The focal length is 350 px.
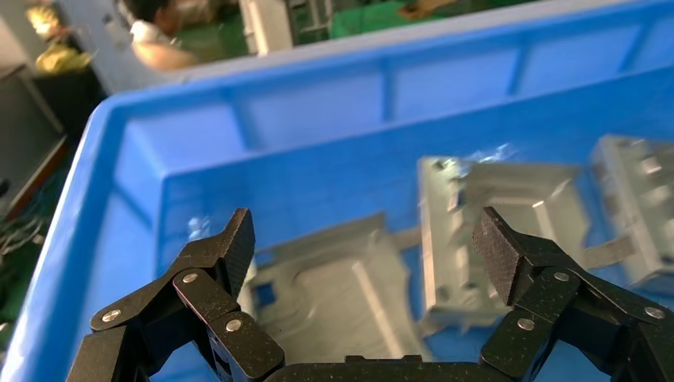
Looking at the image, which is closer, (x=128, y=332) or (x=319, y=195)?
(x=128, y=332)

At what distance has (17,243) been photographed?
1.555 m

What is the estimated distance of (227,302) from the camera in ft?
0.315

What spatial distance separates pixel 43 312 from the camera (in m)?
0.166

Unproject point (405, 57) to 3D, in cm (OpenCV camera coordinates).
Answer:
(5.5, -11.2, 28.1)

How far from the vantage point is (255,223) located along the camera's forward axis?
0.271 metres

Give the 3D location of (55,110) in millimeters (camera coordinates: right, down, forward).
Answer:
(-1480, -445, 1792)

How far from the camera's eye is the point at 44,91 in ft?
5.648

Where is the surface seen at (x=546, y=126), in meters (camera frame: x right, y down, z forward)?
(0.190, -0.063, 0.313)

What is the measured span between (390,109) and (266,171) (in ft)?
0.410

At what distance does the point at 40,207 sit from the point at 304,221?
2.051 meters

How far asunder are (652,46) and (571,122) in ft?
0.351

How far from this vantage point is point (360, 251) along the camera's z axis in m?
0.246

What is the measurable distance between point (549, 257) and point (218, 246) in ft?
0.378

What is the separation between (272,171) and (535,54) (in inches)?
9.96

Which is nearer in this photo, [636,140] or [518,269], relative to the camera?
[518,269]

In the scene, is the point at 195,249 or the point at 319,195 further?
the point at 319,195

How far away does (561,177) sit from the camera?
24.4cm

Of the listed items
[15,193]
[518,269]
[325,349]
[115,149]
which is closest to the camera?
[518,269]

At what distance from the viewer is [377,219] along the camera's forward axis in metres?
0.255

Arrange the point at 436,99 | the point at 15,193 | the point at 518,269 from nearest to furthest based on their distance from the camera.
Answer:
1. the point at 518,269
2. the point at 436,99
3. the point at 15,193

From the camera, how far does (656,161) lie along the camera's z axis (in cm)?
23.1

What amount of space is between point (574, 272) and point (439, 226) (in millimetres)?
114
